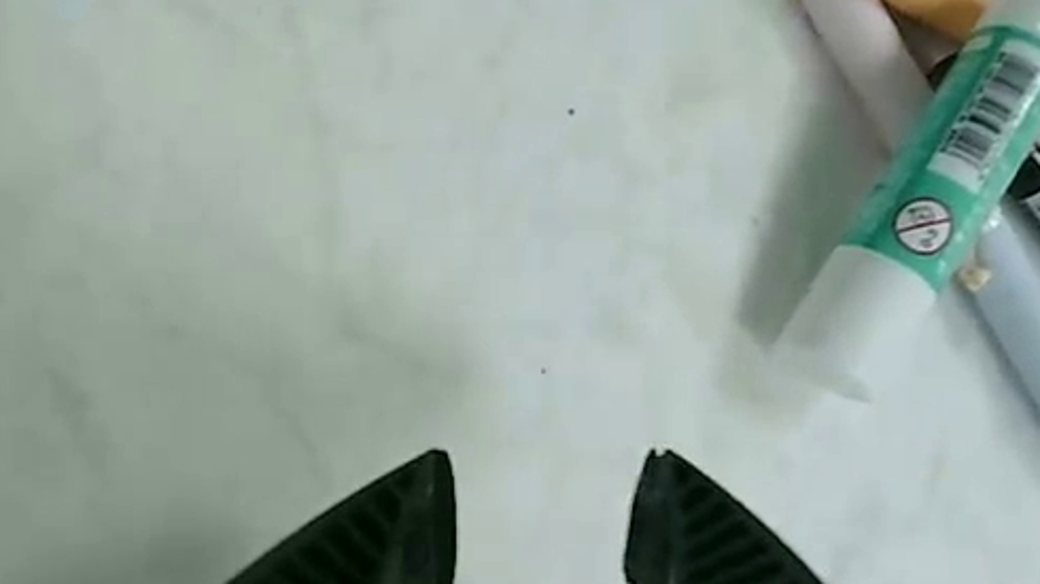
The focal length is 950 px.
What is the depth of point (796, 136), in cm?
19.0
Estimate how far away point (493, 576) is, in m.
0.154
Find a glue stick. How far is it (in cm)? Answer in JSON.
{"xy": [915, 230], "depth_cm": 16.6}
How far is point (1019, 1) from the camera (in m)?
0.174
